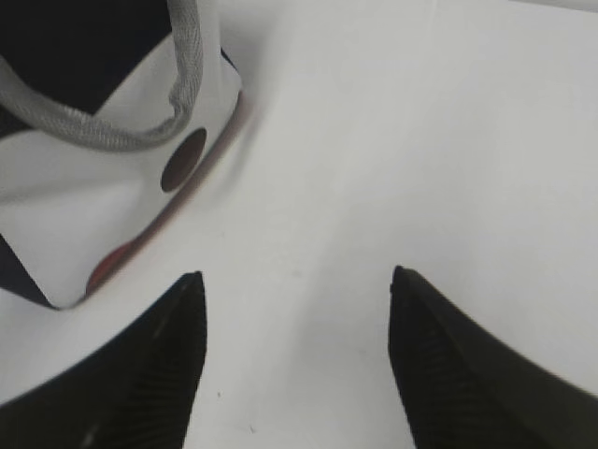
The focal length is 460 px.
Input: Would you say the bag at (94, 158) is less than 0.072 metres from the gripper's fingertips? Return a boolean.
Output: false
